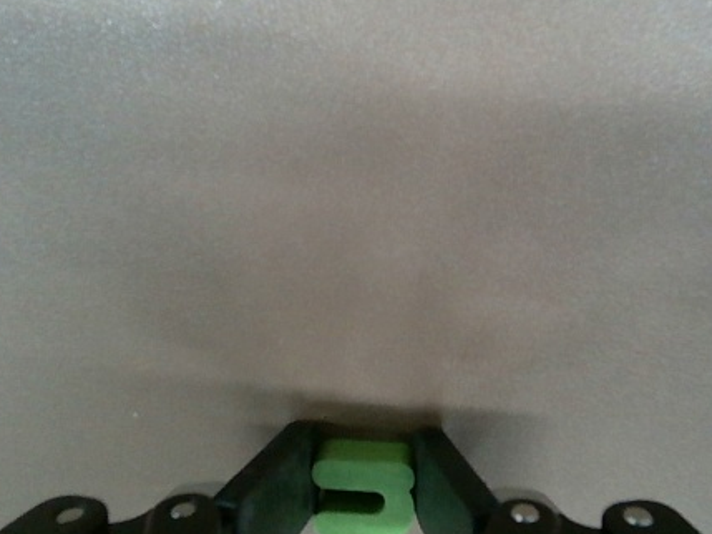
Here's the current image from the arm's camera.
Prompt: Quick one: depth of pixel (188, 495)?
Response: 5 inches from the camera.

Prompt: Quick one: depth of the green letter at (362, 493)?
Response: 6 inches from the camera.

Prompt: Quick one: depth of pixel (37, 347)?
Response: 6 inches from the camera.

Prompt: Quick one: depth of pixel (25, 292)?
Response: 6 inches from the camera.

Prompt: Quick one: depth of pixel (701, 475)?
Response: 6 inches from the camera.

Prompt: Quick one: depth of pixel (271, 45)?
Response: 5 inches from the camera.

